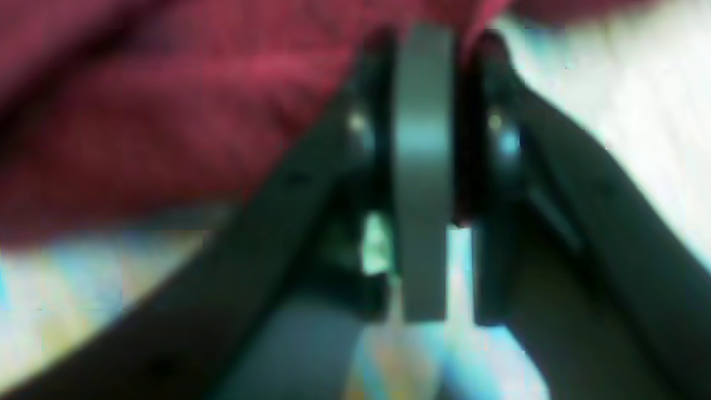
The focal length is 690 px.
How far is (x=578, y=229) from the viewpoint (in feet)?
0.242

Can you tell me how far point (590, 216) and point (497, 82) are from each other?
3.2 cm

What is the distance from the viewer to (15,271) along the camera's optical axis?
184 mm

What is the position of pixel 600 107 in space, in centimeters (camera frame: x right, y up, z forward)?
(6.4, 2.4, 17.1)

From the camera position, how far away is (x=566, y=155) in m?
0.084

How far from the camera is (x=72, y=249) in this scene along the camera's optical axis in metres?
0.183

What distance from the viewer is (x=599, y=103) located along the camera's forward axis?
6.74 inches

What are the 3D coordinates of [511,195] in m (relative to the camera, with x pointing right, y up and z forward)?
(0.020, 0.001, 0.088)

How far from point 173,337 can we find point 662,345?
4.2 cm

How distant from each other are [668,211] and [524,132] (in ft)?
0.303

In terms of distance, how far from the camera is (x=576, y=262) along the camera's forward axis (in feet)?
0.241

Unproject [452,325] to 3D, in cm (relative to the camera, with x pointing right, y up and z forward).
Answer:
(2.4, -2.9, 16.7)

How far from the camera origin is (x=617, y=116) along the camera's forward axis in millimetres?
170

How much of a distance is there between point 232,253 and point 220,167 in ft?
0.246

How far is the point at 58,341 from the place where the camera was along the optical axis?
17.9 centimetres

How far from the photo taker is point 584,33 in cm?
17.2
